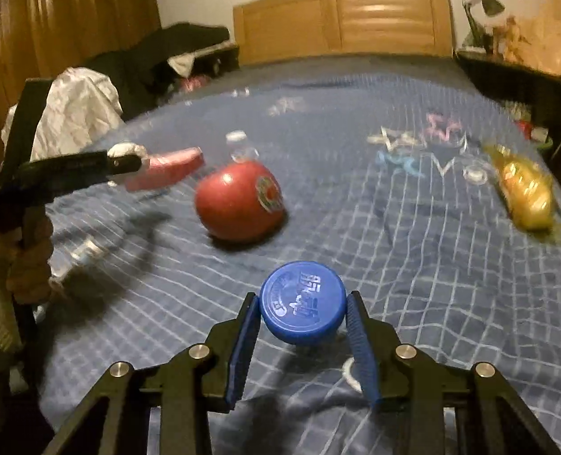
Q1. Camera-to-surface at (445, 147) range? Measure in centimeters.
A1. 29.6

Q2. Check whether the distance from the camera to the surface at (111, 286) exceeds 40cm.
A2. no

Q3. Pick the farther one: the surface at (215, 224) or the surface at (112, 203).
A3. surface at (112, 203)

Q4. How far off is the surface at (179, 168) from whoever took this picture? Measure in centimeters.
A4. 37.2

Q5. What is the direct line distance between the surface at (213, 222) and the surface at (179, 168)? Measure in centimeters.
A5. 19.0

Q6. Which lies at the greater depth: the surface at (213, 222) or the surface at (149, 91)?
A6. surface at (149, 91)

